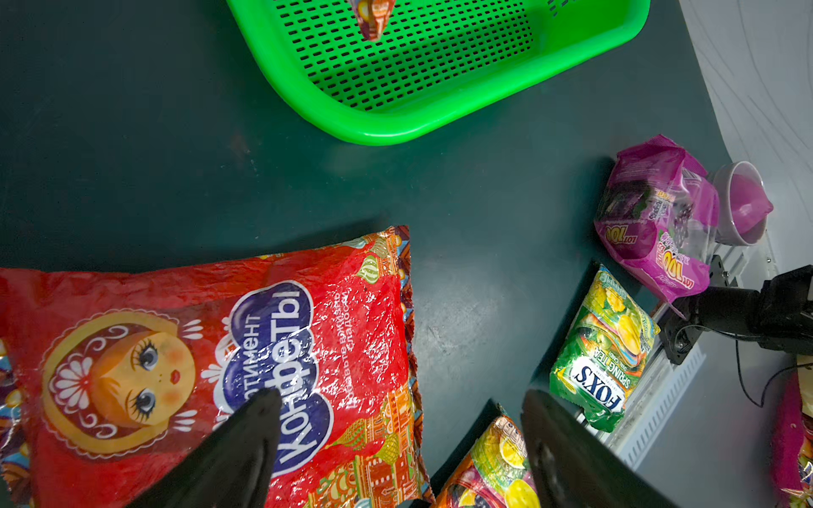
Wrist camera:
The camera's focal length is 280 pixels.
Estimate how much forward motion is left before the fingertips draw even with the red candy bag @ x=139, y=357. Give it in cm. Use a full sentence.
Projected onto the approach axis, the distance from the fingertips to the red candy bag @ x=139, y=357 comes to 4.8 centimeters.

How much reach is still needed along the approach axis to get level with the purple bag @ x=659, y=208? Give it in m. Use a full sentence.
The axial distance from the jaws to the purple bag @ x=659, y=208 is 0.235 meters.

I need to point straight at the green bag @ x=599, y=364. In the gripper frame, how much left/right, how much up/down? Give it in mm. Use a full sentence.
Aligning the claw with the green bag @ x=599, y=364 in gripper coordinates takes 225 millimeters right and 170 millimeters down.

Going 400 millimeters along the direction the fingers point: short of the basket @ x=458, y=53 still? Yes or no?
no

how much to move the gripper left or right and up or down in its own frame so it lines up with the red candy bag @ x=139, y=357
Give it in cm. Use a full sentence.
The alignment correction needed for the red candy bag @ x=139, y=357 in gripper coordinates is 14.1 centimeters left and 3.0 centimeters down.

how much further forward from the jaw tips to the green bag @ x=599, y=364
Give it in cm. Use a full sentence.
In the pointing direction, the distance still to close between the jaws and the green bag @ x=599, y=364 is 17.0 centimeters.

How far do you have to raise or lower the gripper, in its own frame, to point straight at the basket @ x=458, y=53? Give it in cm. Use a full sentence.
For the arm to point straight at the basket @ x=458, y=53, its up/down shift in the end effector's frame is 12.2 centimeters up.

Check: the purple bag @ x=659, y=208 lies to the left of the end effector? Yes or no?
no

